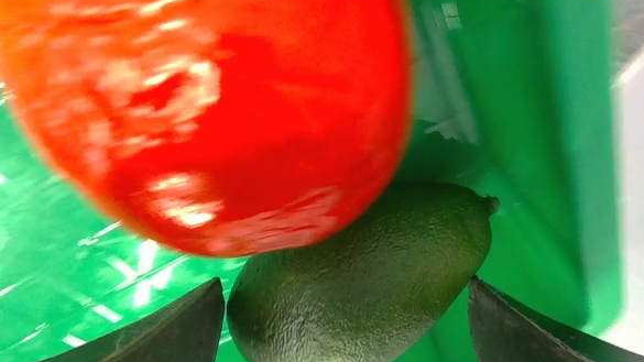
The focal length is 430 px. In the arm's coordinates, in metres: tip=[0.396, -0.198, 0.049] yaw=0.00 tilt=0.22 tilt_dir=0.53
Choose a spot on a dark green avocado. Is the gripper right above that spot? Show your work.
Dark green avocado: at (369, 297)
Where the gripper would land: (344, 292)
Gap right in the image ~ 0.004 m
Gap up in the image ~ 0.018 m
Image right, in the arm's axes = (cos(yaw), sin(yaw)) = (cos(0.00), sin(0.00)) = (1.000, 0.000)
Image up, in the arm's axes = (-sin(yaw), cos(yaw)) = (0.000, 1.000)
Move = gap right * image right + gap up * image up = 0.004 * (1.000, 0.000) + 0.018 * (0.000, 1.000) = (0.004, 0.018) m
New position = tip + move = (0.396, -0.198) + (0.004, 0.018) = (0.400, -0.180) m
Length of the move = sqrt(0.004**2 + 0.018**2) = 0.018 m
Lined up (within 0.02 m)? 0.018 < 0.02, so yes
